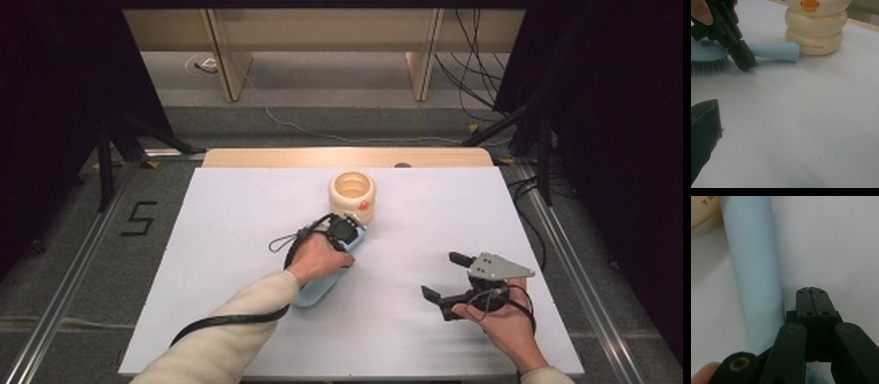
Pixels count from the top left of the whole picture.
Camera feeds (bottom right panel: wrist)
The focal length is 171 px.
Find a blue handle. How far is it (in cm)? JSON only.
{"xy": [752, 270], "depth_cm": 8.0}
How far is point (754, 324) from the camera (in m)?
0.08
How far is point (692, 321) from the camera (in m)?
0.12
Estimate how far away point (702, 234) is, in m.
0.12
